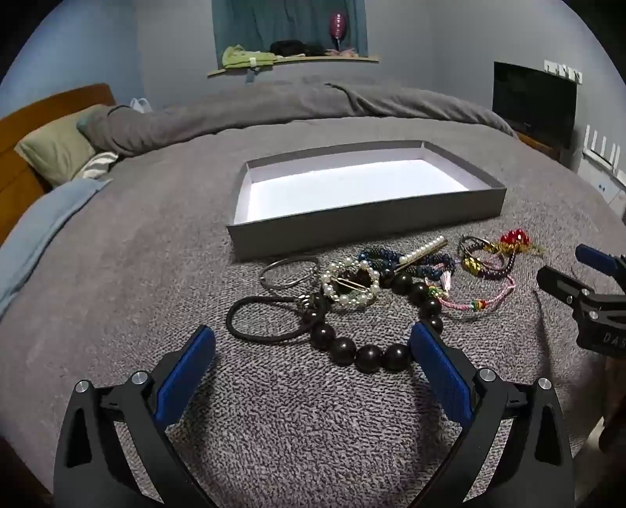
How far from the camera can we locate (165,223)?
0.277 metres

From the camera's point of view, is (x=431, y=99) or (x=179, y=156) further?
(x=431, y=99)

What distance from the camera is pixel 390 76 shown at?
1840 millimetres

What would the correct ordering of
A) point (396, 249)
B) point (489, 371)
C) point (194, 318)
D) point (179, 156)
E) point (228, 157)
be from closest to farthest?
point (489, 371) → point (194, 318) → point (396, 249) → point (228, 157) → point (179, 156)

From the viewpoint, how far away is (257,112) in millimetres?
678

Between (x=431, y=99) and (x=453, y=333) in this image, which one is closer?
(x=453, y=333)

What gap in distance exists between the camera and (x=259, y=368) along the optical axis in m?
0.116

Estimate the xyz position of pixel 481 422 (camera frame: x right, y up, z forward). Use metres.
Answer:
(0.047, -0.046, 0.043)

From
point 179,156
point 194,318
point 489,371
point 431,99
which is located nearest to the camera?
point 489,371

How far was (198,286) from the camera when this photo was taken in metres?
0.175

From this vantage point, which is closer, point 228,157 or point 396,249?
point 396,249

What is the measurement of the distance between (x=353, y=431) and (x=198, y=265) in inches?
7.04

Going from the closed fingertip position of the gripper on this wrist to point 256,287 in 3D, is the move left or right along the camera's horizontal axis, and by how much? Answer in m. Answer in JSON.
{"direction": "left", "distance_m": 0.041}

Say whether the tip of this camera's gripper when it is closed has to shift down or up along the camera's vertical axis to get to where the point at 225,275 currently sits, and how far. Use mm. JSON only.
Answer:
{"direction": "up", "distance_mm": 21}

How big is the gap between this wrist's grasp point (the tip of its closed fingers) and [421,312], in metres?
0.068

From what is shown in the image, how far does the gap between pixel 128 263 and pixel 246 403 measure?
22.3 cm

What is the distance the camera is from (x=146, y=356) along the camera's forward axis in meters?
0.120

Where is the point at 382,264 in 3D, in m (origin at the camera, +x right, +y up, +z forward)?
(0.053, -0.004, 0.179)

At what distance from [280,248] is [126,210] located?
13.90 inches

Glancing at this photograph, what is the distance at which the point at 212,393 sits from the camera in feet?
0.342

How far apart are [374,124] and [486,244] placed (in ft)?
1.827

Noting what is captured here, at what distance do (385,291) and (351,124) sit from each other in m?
0.601

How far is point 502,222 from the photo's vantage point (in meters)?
0.205

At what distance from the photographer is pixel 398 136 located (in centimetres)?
48.8

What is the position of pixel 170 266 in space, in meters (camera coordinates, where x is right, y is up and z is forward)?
(-0.136, -0.008, 0.202)

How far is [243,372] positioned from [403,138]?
555 millimetres

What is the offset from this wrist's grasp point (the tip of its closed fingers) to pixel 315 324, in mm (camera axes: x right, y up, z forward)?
(2, -2, 3)
